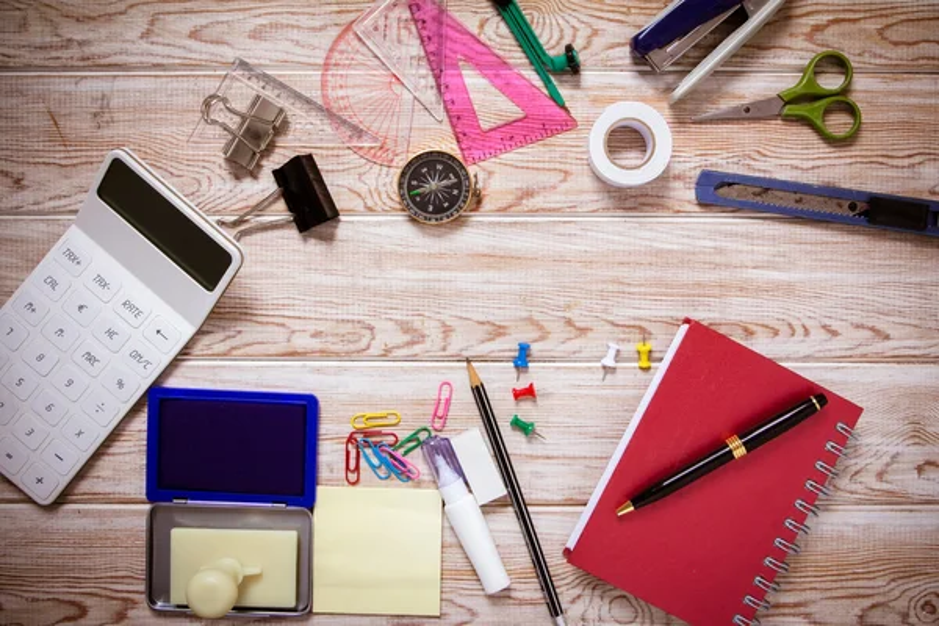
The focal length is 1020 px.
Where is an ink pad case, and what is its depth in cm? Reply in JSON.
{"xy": [230, 476], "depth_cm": 62.4}
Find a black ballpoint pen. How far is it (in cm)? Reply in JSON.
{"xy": [728, 453], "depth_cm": 60.9}
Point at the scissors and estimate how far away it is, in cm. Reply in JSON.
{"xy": [802, 94], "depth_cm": 62.9}
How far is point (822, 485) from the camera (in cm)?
61.8
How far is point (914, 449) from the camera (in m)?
0.634
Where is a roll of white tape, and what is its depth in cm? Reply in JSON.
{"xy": [647, 132], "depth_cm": 61.4}
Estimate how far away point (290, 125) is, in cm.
63.3
